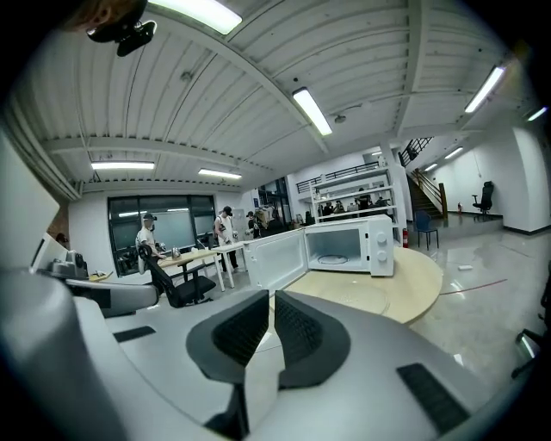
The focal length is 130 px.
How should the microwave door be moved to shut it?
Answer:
Push it gently on its hinge.
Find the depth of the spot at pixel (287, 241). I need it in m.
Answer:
0.63 m
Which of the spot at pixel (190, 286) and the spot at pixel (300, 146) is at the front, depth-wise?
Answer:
The spot at pixel (190, 286)
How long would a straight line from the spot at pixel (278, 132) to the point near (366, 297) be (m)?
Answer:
2.97 m
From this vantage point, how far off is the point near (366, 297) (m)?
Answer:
0.37 m
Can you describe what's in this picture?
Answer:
A gripper's dark fingers point toward a white microwave with its door open on a round, light wooden table, in a large room with people at a desk, shelves and a staircase in the background.
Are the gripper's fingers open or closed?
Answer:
Closed, or nearly so.
